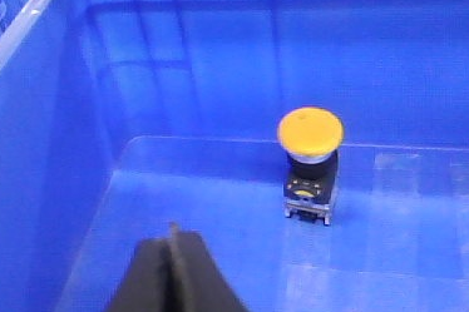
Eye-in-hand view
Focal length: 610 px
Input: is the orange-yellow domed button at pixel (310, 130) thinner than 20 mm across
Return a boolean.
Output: False
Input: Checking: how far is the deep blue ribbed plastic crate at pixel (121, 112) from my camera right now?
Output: Roughly 464 mm
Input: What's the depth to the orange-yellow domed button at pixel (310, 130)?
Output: Roughly 359 mm
